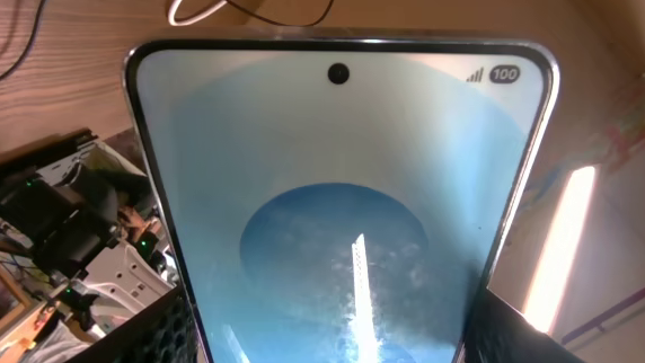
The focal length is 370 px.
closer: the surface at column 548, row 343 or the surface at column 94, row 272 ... The surface at column 548, row 343.
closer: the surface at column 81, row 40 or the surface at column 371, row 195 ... The surface at column 371, row 195.
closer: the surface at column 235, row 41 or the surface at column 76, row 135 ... The surface at column 235, row 41.
